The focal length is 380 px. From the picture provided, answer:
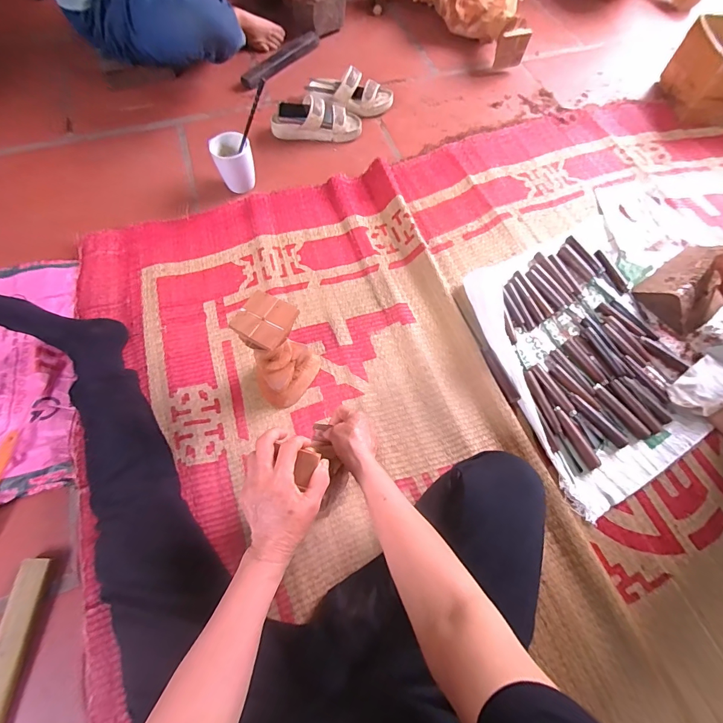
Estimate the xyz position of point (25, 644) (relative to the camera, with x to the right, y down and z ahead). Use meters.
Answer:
(-0.434, 0.365, 0.492)

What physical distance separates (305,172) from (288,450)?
761 millimetres

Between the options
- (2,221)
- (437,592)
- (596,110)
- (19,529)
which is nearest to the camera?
(437,592)

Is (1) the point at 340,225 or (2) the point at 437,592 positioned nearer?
(2) the point at 437,592

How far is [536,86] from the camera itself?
3.579 feet

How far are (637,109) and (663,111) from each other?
0.09m

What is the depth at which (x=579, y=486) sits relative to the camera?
2.075ft

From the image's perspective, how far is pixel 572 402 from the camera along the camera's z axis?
0.69m

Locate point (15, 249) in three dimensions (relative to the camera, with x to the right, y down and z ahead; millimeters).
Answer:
(-762, -247, 839)

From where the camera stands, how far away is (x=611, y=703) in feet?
1.68

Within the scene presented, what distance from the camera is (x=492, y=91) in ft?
3.52

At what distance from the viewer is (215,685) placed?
0.34 metres

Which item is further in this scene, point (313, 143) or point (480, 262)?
point (313, 143)

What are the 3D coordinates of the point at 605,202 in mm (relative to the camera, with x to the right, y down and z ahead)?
(576, -376, 901)

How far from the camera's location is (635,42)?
1.17 m

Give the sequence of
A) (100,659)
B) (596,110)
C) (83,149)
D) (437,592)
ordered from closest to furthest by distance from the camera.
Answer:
(437,592)
(100,659)
(83,149)
(596,110)

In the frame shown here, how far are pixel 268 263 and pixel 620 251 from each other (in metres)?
0.77

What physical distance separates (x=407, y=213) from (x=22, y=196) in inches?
33.13

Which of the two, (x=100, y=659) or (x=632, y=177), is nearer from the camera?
(x=100, y=659)

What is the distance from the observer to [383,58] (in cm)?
112.6

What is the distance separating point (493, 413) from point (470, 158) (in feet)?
2.19

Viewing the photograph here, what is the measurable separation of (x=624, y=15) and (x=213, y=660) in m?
1.94

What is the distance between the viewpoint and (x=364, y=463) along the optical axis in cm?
49.0
